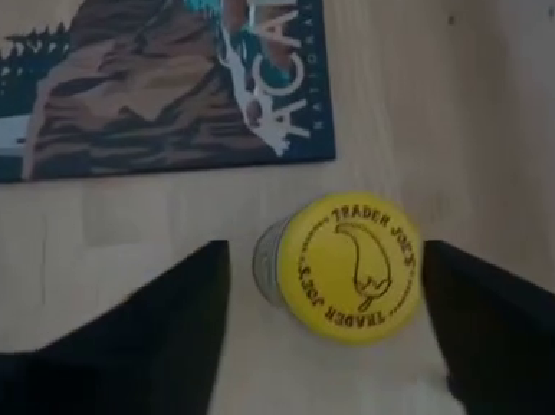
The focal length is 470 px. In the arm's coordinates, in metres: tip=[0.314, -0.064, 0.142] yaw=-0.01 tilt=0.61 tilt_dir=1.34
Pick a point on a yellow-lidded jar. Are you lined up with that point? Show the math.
Yellow-lidded jar: at (354, 266)
Spot straight below the gripper: (300, 266)
Offset right in the picture ≈ 0.017 m
Offset up in the picture ≈ 0.000 m
Picture right, in the arm's axes = (cos(yaw), sin(yaw)) = (cos(-0.01), sin(-0.01)) = (1.000, -0.010)
Picture up, in the arm's axes = (-sin(yaw), cos(yaw)) = (0.010, 1.000)
Move = offset right · picture right + offset up · picture up = 0.017 · (1.000, -0.010) + 0.000 · (0.010, 1.000) = (0.017, 0.000) m
Goal = tip + move = (0.314, -0.064) + (0.017, 0.000) = (0.331, -0.064) m
Distance to move = √(0.017² + 0.000²) = 0.017 m
Lined up (within 0.02 m)? 0.017 < 0.02, so yes
